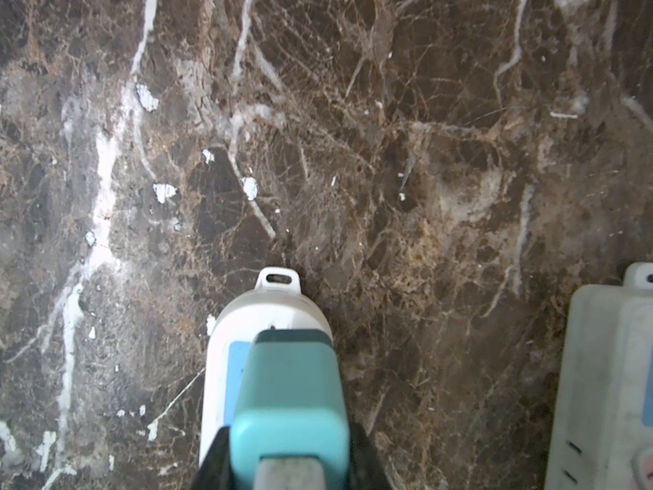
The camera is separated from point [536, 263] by 6.9 in.
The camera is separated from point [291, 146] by 6.2 in.
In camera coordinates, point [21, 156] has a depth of 5.7 in.
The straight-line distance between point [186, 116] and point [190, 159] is 0.7 in.
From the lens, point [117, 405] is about 6.2 in away.
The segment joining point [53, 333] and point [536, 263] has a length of 9.0 in.
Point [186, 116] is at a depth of 5.9 in.
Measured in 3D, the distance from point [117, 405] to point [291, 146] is 5.6 in.
